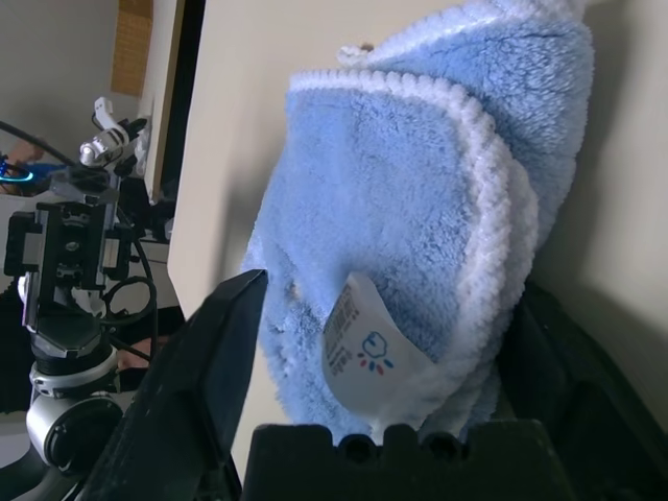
Operator: What depth does the camera see the spot at pixel (383,360) at? Reply in plain English.
Robot: The depth is 0.101 m.
Operator: How far is the white tag at (361,350) from me, looking through this camera? Reply in plain English.
Robot: Approximately 0.105 m.
Operator: Find which of the spot at pixel (653,358) and the spot at pixel (308,485) lies farther from the camera. Reply in plain English.
Robot: The spot at pixel (653,358) sits farther back.
Operator: The spot at pixel (24,218) to the white tag at (361,350), how far? Reply in plain English.
Robot: approx 0.261 m
Operator: Does the spot at pixel (24,218) appear closer to the camera than the spot at pixel (480,366) in this picture?
Robot: No
Operator: How far is the spot at pixel (330,344) from where the picture was taken? Reply in plain English.
Robot: About 0.114 m.
Operator: The spot at pixel (653,358) to the spot at pixel (597,108), how far? Reply in plain English.
Robot: Somewhere around 0.059 m.
